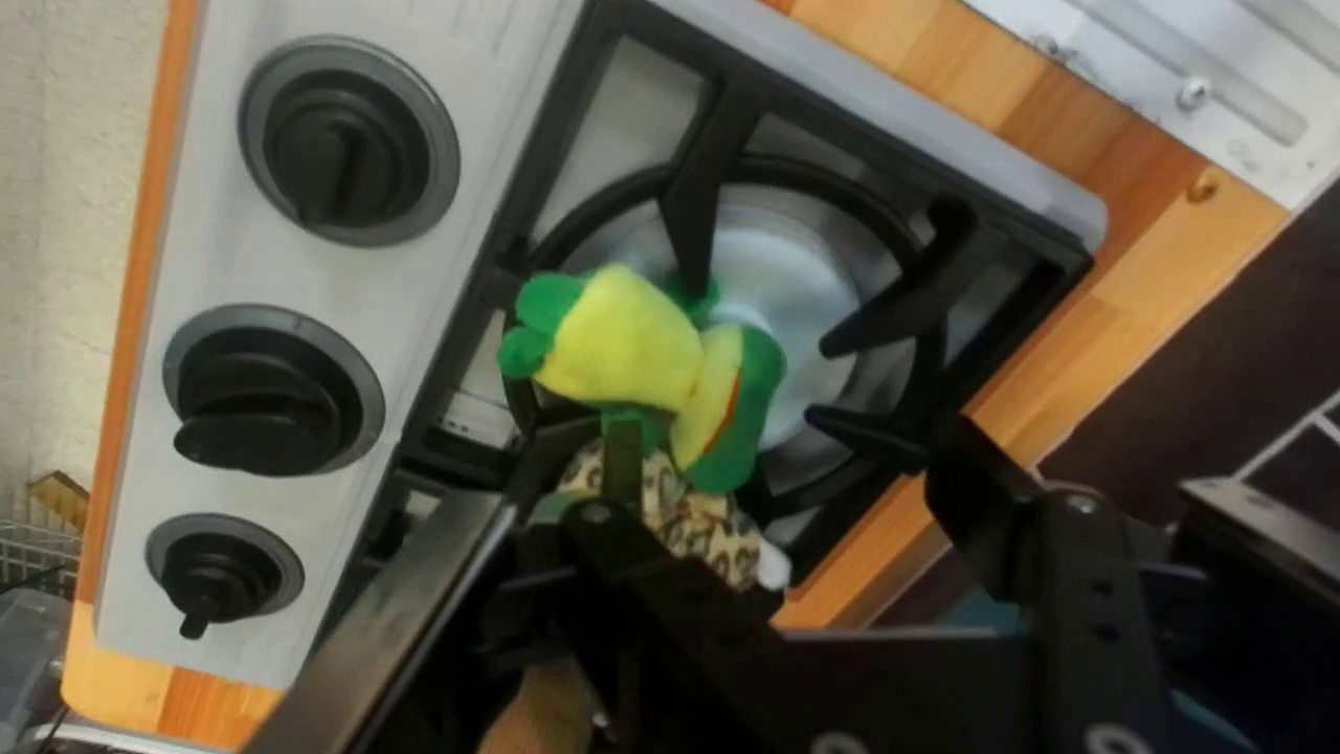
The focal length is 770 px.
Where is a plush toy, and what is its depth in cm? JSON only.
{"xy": [607, 341], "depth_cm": 16.8}
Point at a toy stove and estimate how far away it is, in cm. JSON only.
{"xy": [440, 148], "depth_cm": 17.5}
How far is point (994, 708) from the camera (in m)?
0.08
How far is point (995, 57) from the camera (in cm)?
18.3
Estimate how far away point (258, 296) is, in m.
0.20
